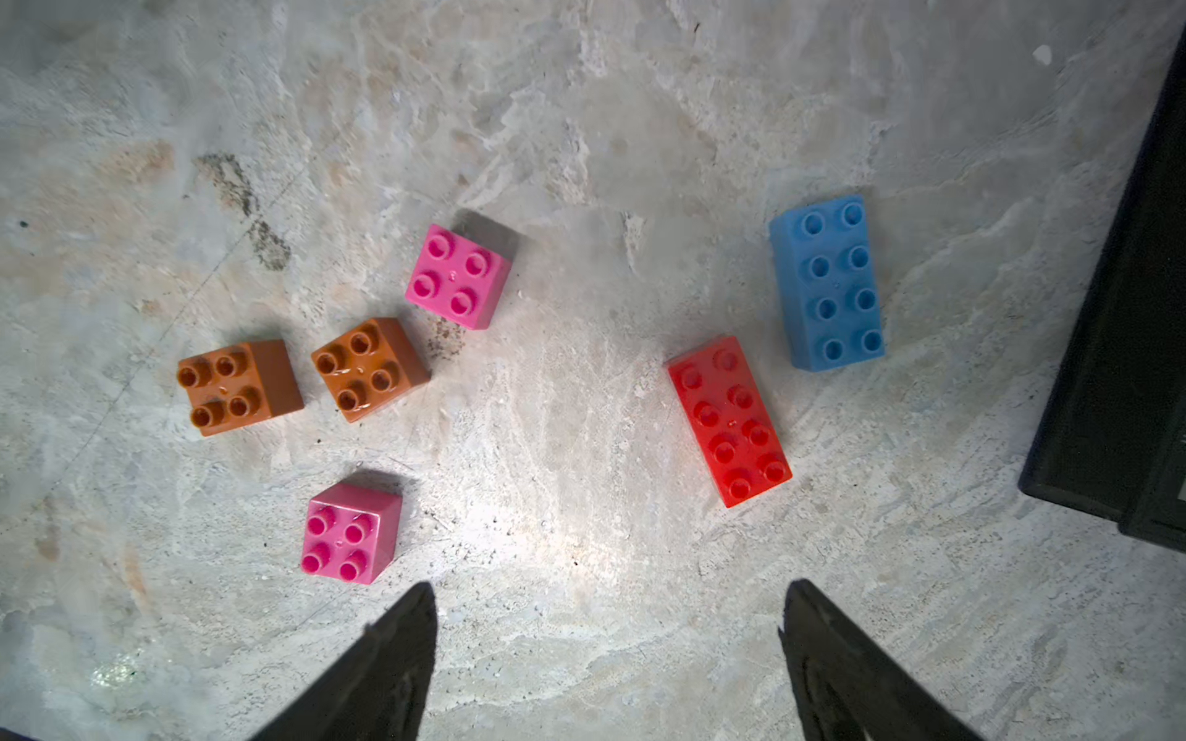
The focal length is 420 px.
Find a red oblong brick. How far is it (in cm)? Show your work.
Location: (727, 419)
Edge pixels: (699, 348), (760, 493)
Size in pixels = √((760 - 699)² + (493 - 348)²) = 157 px
Physical size ≈ 6.4 cm
Distance from the camera = focal length · physical size / size in pixels = 420 · 6.4 / 157 = 17.1 cm
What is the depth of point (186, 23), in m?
0.173
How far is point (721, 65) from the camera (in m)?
0.180
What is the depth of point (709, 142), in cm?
18.3
